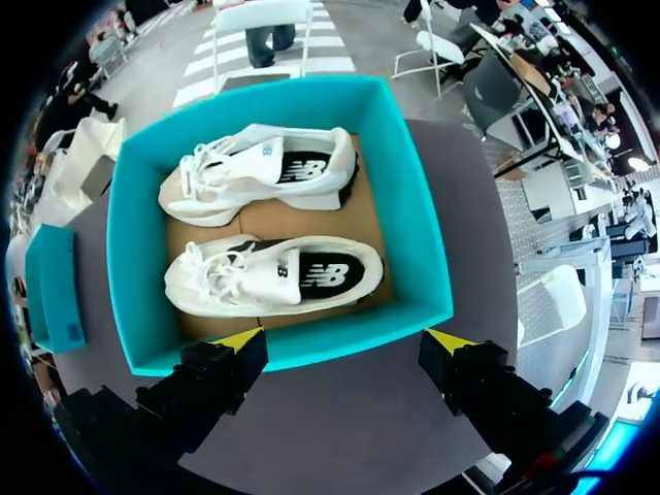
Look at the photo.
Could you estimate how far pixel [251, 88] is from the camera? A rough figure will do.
about 18 cm
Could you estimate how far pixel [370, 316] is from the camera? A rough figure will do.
about 26 cm
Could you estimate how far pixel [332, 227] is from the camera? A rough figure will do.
about 32 cm
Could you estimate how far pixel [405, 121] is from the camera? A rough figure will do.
about 37 cm
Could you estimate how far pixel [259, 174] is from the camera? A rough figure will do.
about 21 cm
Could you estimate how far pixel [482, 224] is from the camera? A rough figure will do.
about 38 cm
